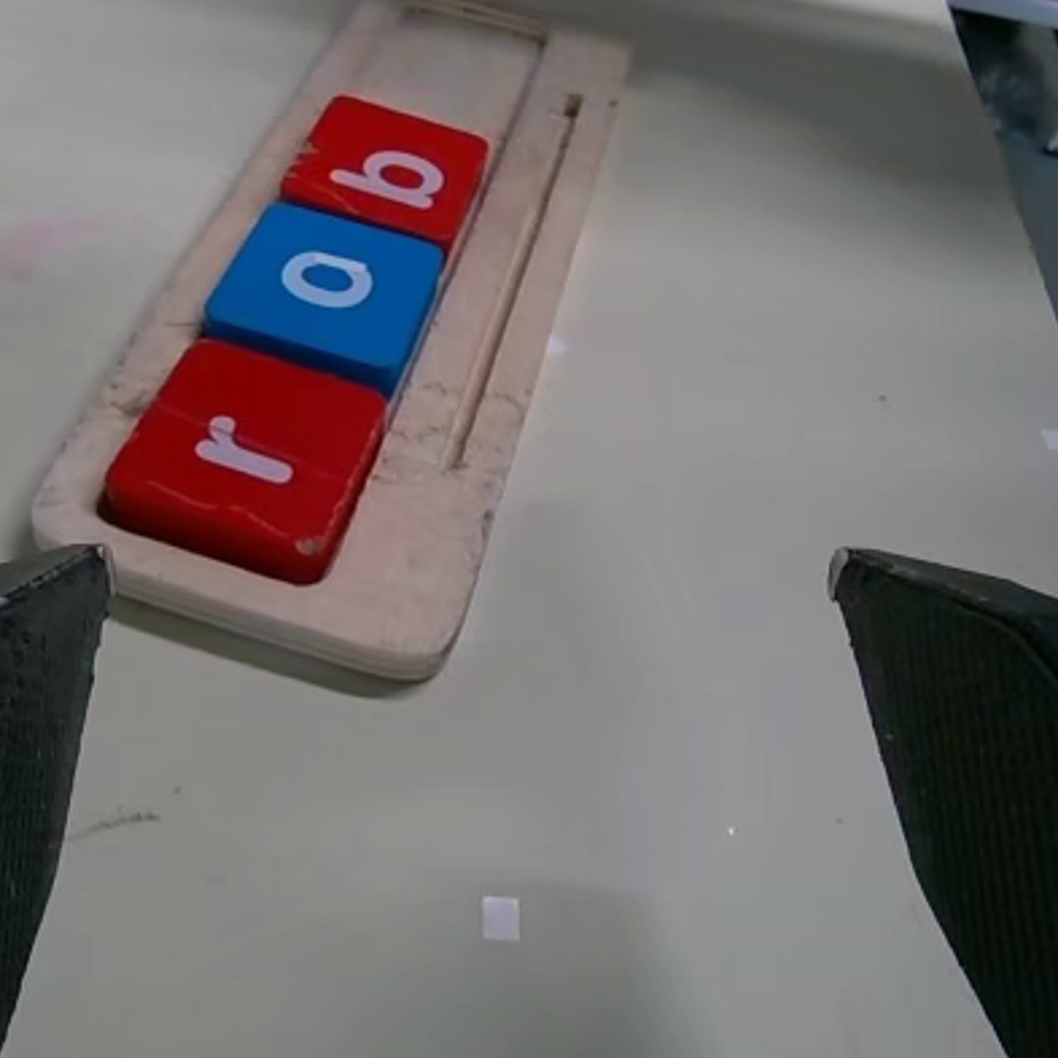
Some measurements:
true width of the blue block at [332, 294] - 1.3 inches
